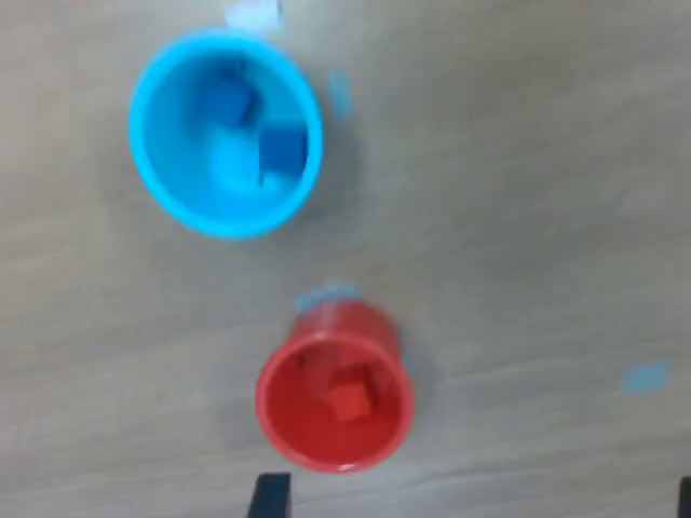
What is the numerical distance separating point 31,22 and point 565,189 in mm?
336

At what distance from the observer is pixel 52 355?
478 millimetres

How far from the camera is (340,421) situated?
17.48 inches

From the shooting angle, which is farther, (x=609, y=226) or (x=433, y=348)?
(x=433, y=348)

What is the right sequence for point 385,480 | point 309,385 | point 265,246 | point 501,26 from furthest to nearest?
1. point 385,480
2. point 309,385
3. point 265,246
4. point 501,26

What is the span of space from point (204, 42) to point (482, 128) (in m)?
0.17

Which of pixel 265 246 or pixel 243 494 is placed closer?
pixel 265 246

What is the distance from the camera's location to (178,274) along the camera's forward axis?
0.45 meters

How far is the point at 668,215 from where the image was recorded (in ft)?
1.35

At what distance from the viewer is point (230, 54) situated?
348mm

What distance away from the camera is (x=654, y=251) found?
420 millimetres

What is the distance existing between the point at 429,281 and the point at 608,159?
132 mm

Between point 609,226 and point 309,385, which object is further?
point 309,385

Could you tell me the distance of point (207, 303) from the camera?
1.490ft

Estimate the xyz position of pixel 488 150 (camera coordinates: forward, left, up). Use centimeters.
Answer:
(40.4, -8.8, 6.8)

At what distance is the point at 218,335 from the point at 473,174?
0.674ft

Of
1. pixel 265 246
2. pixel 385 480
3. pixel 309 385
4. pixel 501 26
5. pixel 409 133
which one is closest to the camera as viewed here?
pixel 501 26

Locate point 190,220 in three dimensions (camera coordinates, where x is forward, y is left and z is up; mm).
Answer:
(357, 83, 22)

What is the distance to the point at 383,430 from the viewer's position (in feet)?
1.35

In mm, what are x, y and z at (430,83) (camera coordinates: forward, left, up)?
(391, -51, 105)

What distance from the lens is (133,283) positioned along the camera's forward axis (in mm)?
453

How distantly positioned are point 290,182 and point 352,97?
0.06 meters

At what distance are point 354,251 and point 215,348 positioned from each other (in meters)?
0.12
